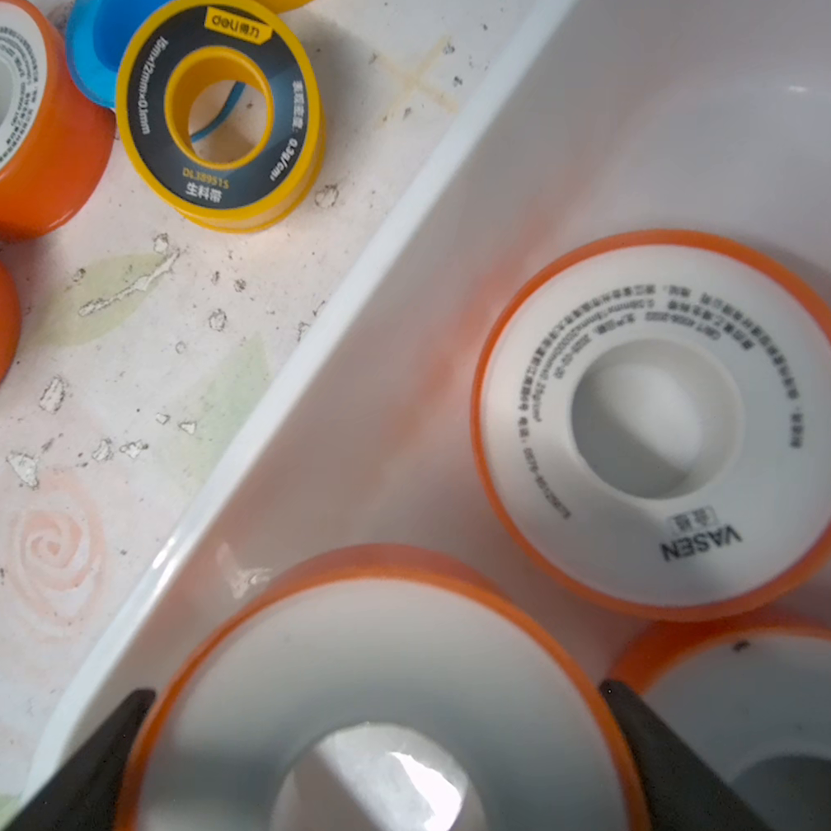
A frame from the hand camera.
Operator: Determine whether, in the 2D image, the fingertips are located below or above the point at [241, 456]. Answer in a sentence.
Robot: In the 2D image, the fingertips are below the point at [241, 456].
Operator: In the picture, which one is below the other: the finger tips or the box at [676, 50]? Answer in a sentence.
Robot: The finger tips appear below the box at [676, 50] in the picture.
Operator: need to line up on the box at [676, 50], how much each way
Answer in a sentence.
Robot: Depth aside, aligning with the box at [676, 50] needs a move of 7.0 cm right and 9.6 cm up.
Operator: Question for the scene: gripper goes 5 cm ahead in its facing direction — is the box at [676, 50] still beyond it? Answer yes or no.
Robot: yes
